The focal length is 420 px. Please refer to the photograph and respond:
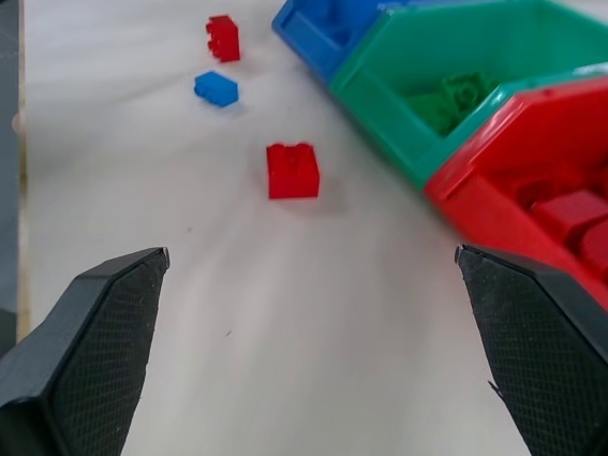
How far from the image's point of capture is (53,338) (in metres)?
0.061

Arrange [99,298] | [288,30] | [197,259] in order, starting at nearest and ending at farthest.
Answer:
[99,298] < [197,259] < [288,30]

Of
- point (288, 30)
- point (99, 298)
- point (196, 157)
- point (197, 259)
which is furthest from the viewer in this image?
point (288, 30)

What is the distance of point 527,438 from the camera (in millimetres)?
75

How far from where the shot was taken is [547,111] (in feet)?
0.728

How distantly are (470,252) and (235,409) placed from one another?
0.126 metres

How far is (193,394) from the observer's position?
0.596 ft

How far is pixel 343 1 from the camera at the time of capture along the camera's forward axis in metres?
0.390

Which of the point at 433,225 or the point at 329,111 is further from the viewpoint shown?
the point at 329,111

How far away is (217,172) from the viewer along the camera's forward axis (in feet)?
0.931

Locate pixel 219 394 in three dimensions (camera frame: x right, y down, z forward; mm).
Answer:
(-36, 72, 182)

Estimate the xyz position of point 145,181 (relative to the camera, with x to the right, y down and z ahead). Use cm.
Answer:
(-10.3, -3.0, 27.3)

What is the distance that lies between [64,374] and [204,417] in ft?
0.436

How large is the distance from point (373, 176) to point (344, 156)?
0.092 ft

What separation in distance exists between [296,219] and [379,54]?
136 mm

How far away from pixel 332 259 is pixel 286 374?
7.2 centimetres

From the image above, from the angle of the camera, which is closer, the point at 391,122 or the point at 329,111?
the point at 391,122

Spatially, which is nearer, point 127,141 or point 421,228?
point 421,228

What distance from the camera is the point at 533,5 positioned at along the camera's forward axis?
33.0cm

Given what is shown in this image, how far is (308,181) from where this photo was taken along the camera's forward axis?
0.864 feet

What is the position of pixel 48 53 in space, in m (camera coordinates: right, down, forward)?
(-0.238, -0.163, 0.387)

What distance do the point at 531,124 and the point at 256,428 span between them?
7.89 inches

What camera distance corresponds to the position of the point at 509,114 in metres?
0.217
